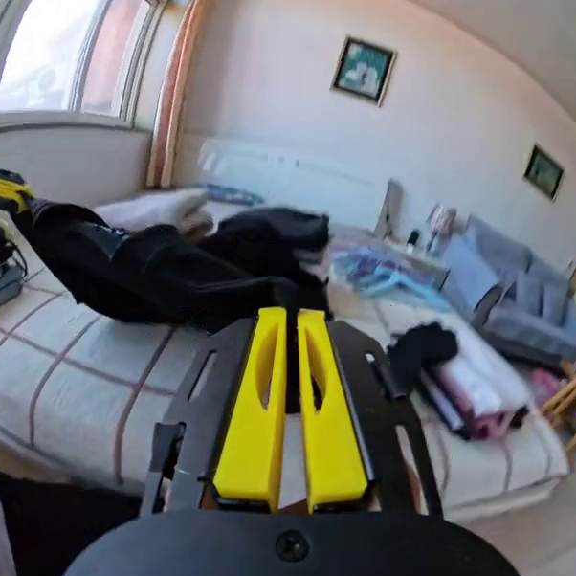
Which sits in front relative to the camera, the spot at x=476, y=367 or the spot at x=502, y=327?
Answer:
The spot at x=476, y=367.
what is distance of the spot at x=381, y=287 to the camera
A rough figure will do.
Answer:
93 cm.
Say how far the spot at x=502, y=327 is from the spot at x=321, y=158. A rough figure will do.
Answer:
188 cm.
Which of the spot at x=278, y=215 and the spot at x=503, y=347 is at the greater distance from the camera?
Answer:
The spot at x=503, y=347.
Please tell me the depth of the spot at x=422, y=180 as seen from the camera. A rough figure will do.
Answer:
207 cm.
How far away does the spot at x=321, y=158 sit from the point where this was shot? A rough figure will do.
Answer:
206 cm.
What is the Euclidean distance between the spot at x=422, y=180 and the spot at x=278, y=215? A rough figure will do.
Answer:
192 cm.
